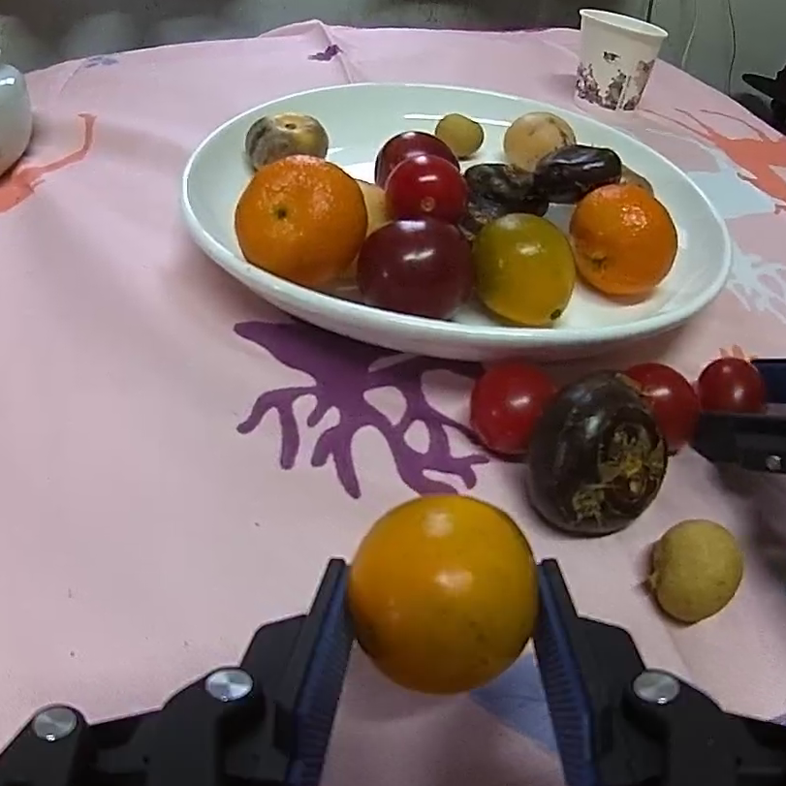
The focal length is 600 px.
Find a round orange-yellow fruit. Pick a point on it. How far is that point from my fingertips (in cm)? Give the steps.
Where the fingertips would meet: at (438, 577), depth: about 13.1 cm
Round orange-yellow fruit: at (442, 592), depth: about 9.6 cm
Forward = object depth - fingertip depth = 9.6 - 13.1 = -3.5 cm
Right of the fingertips: about 0.1 cm
Down from the fingertips: about -0.6 cm
Distance = sqrt(forward^2 + right^2 + down^2) = sqrt((-3.5)^2 + 0.1^2 + (-0.6)^2) = 3.6 cm
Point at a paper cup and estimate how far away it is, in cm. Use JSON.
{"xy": [620, 59], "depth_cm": 38.4}
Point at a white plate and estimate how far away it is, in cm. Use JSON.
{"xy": [634, 334], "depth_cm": 18.4}
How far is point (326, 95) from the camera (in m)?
0.31
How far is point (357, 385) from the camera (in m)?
0.20
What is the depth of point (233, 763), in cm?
6.6
